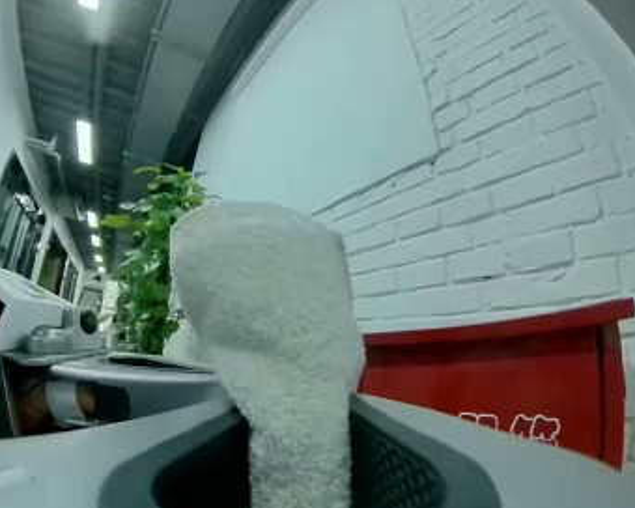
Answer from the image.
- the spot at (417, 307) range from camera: 0.61 meters.
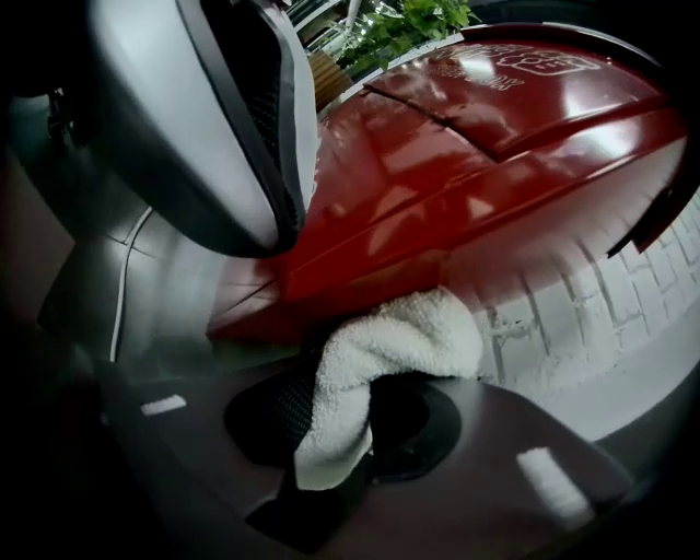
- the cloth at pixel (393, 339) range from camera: 0.07 meters.
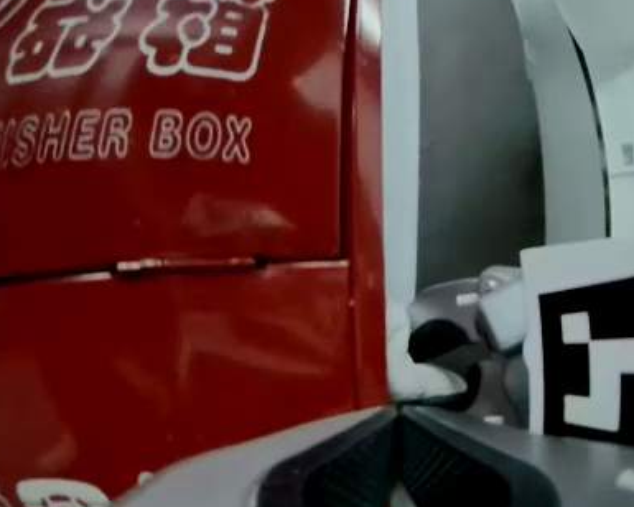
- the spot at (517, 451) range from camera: 0.04 meters.
